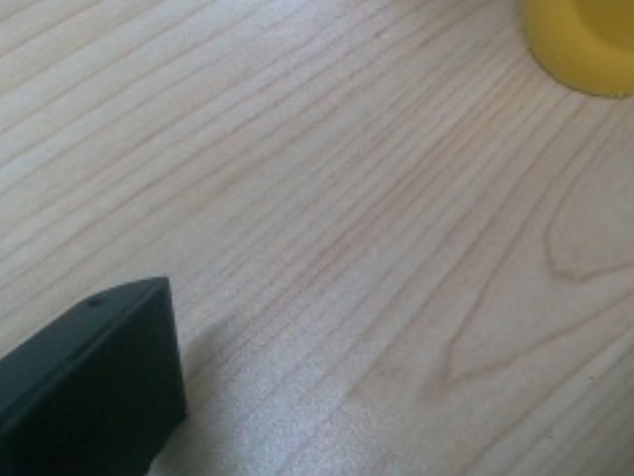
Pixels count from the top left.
Depth ordering question: pixel column 100, row 364 in front of pixel column 178, row 186 relative to the camera? Answer: Yes
Determine whether pixel column 243, row 49 is positioned farther from the camera than pixel column 374, row 307. Answer: Yes
Compute the depth of pixel column 79, row 135 in camera coordinates. A rough figure will do. Answer: 13 centimeters
What's the camera depth reading for pixel column 14, row 332? A rough figure will do. Answer: 11 centimeters
Estimate the distance between the camera and pixel column 552, row 415. A rough figure will do. Answer: 9 centimeters
How far do you reckon pixel column 552, row 415 is from pixel column 79, row 135? A rough figure will do. Answer: 11 centimeters
